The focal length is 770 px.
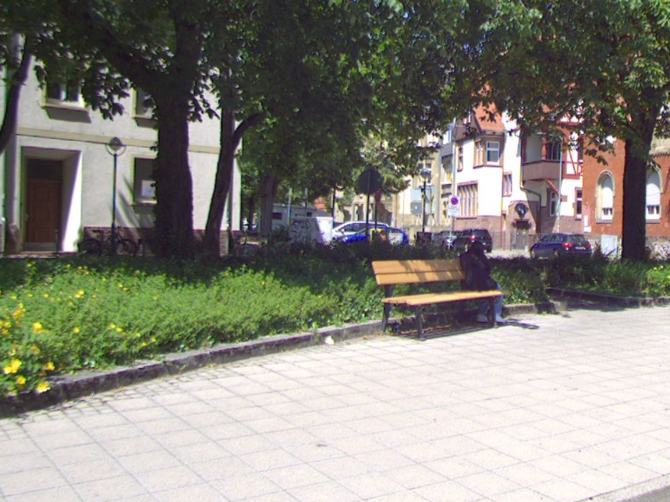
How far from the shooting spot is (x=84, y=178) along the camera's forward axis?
27657mm

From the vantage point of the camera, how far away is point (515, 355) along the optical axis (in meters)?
7.79

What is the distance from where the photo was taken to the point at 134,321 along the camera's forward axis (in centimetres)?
678

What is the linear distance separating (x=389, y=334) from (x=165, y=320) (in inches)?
112

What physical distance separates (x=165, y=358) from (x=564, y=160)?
1980 inches

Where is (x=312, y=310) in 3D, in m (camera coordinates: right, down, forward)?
(-0.22, 0.63, 8.59)

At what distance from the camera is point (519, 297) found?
37.7 ft

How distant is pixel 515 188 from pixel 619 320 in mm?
48040

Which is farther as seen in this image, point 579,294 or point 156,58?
point 579,294

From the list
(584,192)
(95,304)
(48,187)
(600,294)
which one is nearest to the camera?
(95,304)

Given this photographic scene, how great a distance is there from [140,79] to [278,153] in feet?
55.8

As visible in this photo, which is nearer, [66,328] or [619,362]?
[66,328]

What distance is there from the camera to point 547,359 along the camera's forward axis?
300 inches

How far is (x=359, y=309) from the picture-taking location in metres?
9.15

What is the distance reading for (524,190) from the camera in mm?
56600

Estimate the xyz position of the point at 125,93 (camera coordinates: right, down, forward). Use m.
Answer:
(-3.19, -2.35, 12.45)

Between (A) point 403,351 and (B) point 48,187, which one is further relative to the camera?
(B) point 48,187

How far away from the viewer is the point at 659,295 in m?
13.2

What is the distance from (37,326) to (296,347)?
2.75 metres

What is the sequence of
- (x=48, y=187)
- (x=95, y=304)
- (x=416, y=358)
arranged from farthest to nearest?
(x=48, y=187) → (x=416, y=358) → (x=95, y=304)

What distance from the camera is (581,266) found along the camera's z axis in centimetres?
1579

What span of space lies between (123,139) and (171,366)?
23070 millimetres

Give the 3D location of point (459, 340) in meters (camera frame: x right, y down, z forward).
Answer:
(1.39, 0.96, 8.51)
